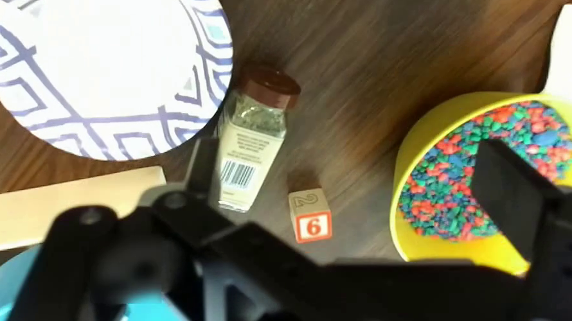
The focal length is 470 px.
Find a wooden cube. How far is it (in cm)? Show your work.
Location: (309, 209)
Edge pixels: (306, 190), (315, 240)
Size in pixels = sqrt((315 - 306)^2 + (240 - 190)^2) = 51 px
Physical size: about 4.2 cm
Distance = focal length * physical size / size in pixels = 470 * 4.2 / 51 = 38.7 cm
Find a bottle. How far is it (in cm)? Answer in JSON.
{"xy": [252, 127], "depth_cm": 32.6}
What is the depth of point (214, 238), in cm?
9.4
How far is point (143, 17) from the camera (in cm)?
31.6
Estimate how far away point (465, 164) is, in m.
0.37
